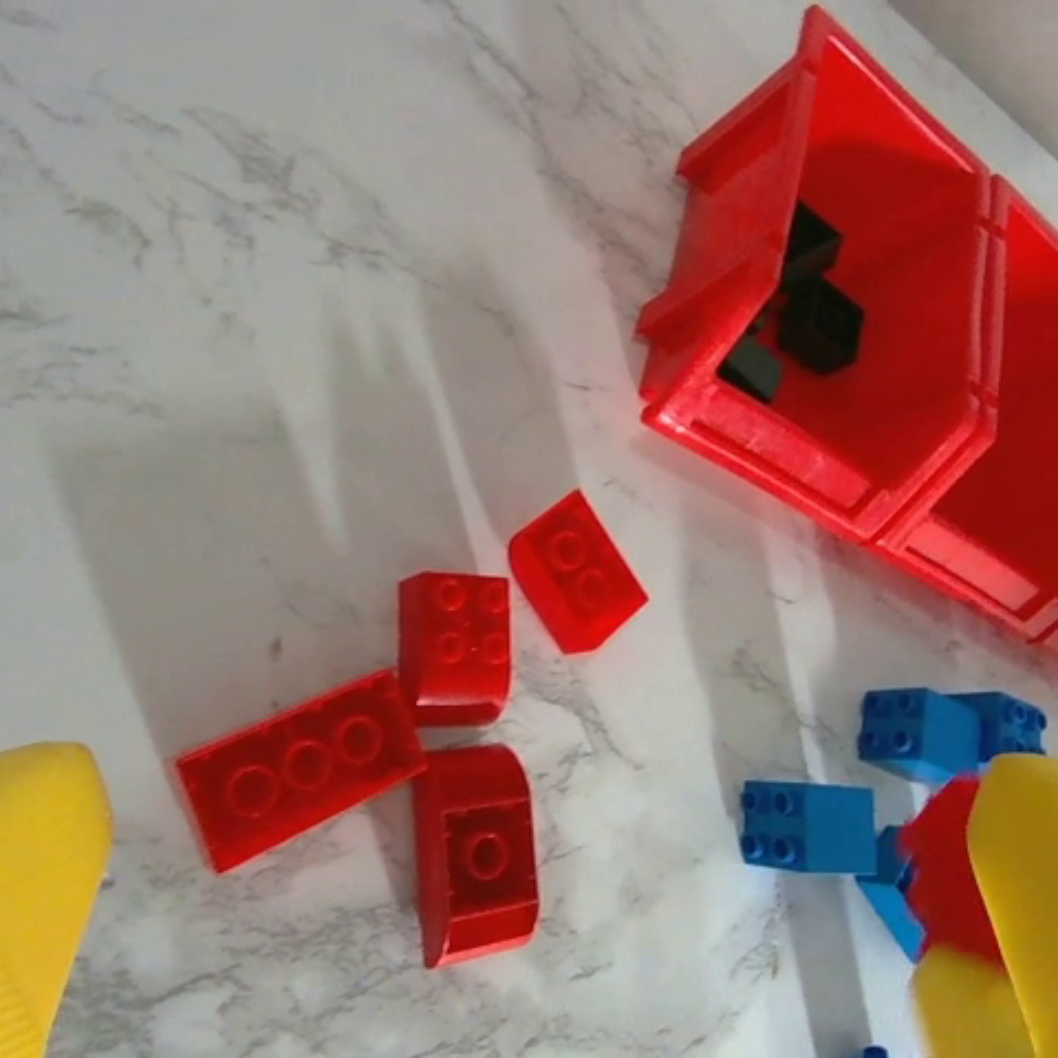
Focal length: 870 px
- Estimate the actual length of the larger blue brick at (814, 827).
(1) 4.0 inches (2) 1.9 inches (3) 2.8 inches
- 2
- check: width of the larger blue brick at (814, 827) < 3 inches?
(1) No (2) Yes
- 2
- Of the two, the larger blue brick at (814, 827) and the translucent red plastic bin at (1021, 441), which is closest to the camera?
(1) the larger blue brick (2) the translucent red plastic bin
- 1
